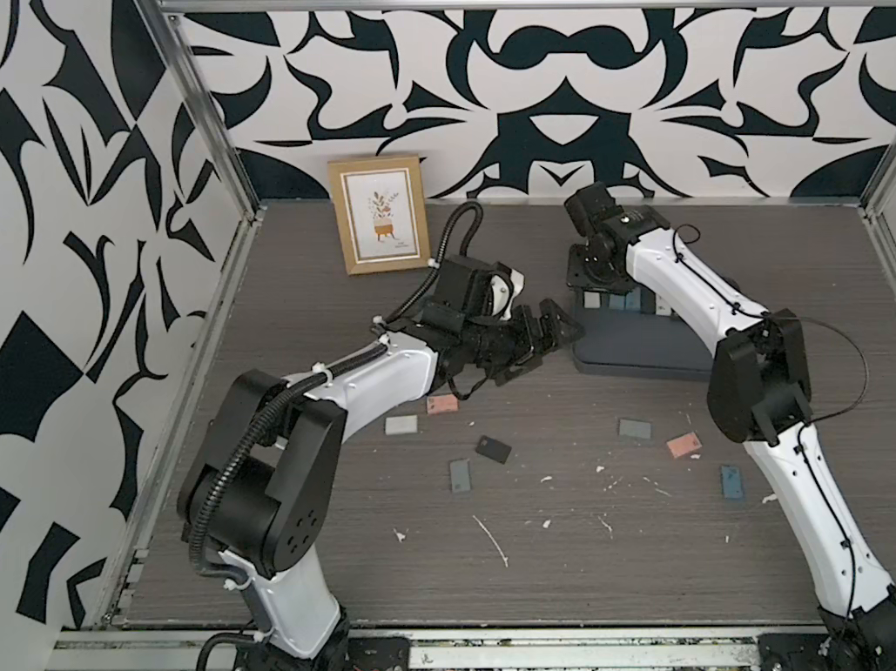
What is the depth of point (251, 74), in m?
1.056
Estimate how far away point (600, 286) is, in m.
0.971
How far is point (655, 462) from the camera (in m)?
0.921
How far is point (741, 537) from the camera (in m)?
0.857
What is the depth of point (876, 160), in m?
1.205
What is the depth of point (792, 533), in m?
0.708
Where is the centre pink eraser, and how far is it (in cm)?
(688, 443), 92.8 cm
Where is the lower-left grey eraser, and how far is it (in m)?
(459, 470), 0.901 m
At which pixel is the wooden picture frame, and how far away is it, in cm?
(383, 215), 108.1 cm
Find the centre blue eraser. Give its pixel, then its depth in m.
(730, 475), 0.895 m
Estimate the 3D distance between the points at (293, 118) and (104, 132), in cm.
31.2
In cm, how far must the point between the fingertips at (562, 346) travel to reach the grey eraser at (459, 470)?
22.0
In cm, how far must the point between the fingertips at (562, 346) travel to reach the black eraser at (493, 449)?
18.0
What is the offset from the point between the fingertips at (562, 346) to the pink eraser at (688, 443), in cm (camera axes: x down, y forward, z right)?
13.9, 2.9, 17.8
